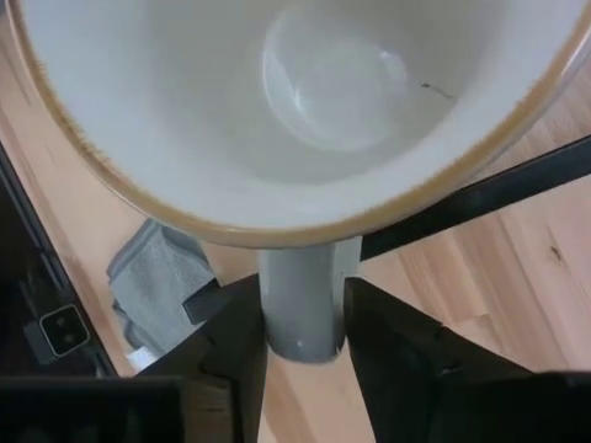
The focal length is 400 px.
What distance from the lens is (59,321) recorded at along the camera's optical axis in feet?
1.238

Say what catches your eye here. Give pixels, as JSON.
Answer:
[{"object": "white mug", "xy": [303, 112]}]

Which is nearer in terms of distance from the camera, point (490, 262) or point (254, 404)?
point (254, 404)

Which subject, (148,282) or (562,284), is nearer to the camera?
(562,284)

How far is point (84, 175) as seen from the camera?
1.246ft

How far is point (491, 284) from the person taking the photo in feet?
1.032

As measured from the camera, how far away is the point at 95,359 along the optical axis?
16.21 inches

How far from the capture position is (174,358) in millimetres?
62

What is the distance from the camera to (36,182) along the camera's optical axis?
1.297 feet

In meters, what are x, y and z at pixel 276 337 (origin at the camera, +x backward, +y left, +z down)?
(-0.091, 0.004, 0.027)

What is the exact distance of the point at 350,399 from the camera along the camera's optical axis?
356 millimetres

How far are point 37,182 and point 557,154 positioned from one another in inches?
17.31

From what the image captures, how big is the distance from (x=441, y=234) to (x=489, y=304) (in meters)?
0.065

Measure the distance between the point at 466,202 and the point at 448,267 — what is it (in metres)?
0.197

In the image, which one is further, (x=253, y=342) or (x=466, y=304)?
(x=466, y=304)

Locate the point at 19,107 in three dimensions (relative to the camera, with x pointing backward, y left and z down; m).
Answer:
(-0.384, 0.281, -0.116)

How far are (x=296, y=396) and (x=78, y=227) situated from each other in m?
0.273

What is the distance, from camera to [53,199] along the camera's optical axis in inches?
15.51
